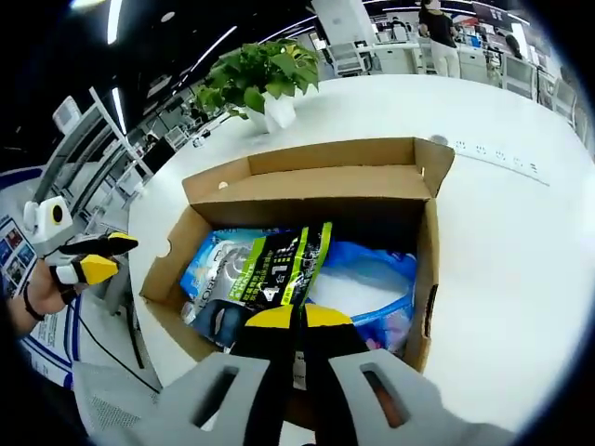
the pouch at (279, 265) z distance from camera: 16 cm
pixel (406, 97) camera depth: 41 cm
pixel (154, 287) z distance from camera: 20 cm
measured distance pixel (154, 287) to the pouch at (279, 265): 18 cm
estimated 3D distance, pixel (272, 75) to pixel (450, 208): 47 cm
